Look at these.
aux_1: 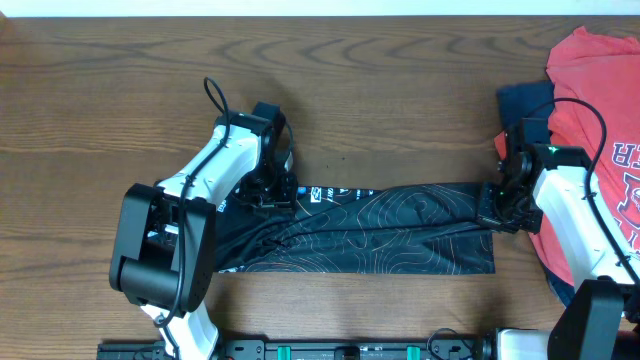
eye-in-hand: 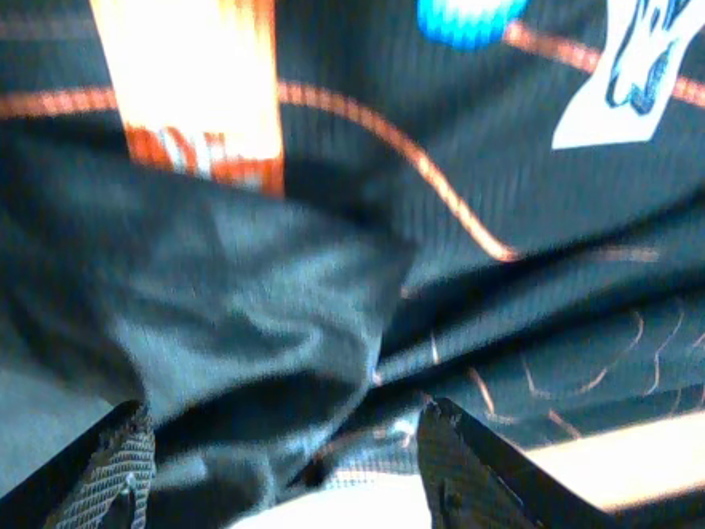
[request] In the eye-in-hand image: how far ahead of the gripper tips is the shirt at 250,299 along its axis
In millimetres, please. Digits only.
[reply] 10
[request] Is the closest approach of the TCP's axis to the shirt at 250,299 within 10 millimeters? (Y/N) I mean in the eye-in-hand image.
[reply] N
